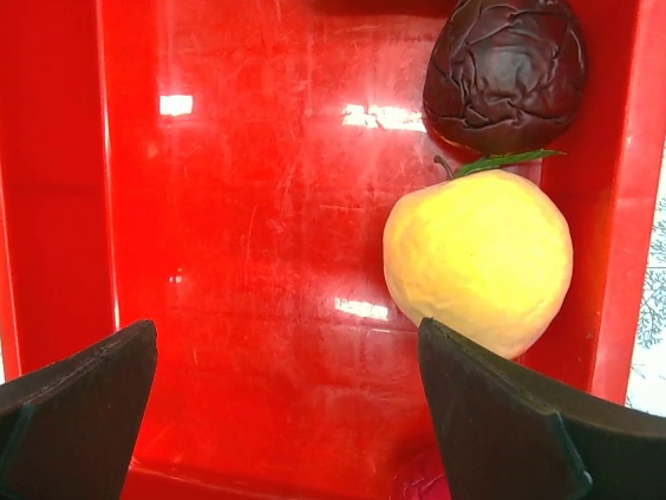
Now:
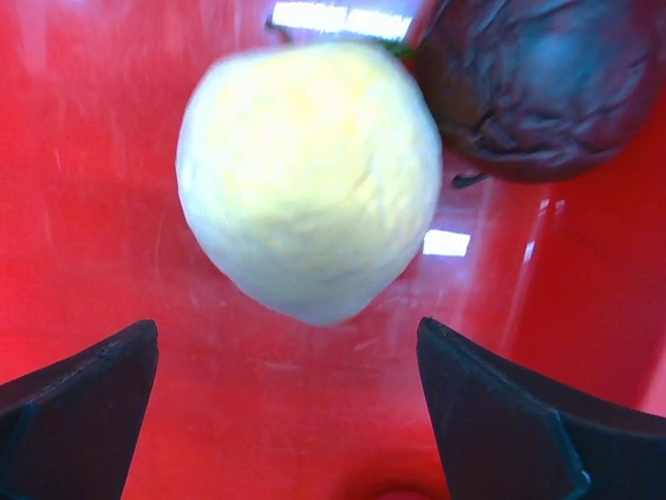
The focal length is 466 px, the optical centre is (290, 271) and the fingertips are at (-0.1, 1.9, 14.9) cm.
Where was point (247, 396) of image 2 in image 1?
[314, 359]
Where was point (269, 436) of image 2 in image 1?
[333, 399]
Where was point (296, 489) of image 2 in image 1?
[356, 453]
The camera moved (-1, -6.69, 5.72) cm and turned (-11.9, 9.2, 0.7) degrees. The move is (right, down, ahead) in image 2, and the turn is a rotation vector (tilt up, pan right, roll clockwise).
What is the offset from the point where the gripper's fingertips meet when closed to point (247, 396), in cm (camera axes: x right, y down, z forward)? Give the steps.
Same point in image 1: (314, 359)
Lens distortion: small
Corrected for the turn = (314, 359) rotated by (11.9, -9.2, -0.7) degrees = (239, 261)
Shift in y = 261 - 396 = -135 px
Pixels from centre = 261 - 271 = -10 px
Depth = (focal length * move down - pixels from centre * move ahead) / shift = (466 * (-6.69) - (-10) * 5.72) / (-135) = (-3117.54 - (-57.2)) / (-135) = -3060.34 / (-135) = 22.7 cm
Right of the camera = (x - centre x) * depth / focal length = (247 - 290) * 22.7 / 466 = -2.1 cm
Down from the camera = (y - centre y) * depth / focal length = (396 - 271) * 22.7 / 466 = 6.1 cm
Offset = (right, down, depth) - fingertips = (-2.1, 6.1, 22.7) - (-0.1, 1.9, 14.9) = (-2.0, 4.2, 7.8) cm
Between the fingers? no
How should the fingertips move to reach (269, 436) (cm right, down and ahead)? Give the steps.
Same point in image 1: (333, 399)
Lens distortion: small
Corrected for the turn = (333, 399) rotated by (11.9, -9.2, -0.7) degrees = (258, 299)
Shift in y = 299 - 436 = -137 px
Pixels from centre = 299 - 271 = 28 px
Depth = (focal length * move down - pixels from centre * move ahead) / shift = (466 * (-6.69) - 28 * 5.72) / (-137) = (-3117.54 - 160.16) / (-137) = -3277.7 / (-137) = 23.9 cm
Right of the camera = (x - centre x) * depth / focal length = (269 - 290) * 23.9 / 466 = -1.1 cm
Down from the camera = (y - centre y) * depth / focal length = (436 - 271) * 23.9 / 466 = 8.5 cm
Offset = (right, down, depth) - fingertips = (-1.1, 8.5, 23.9) - (-0.1, 1.9, 14.9) = (-1.0, 6.6, 9.0) cm
Between the fingers? no
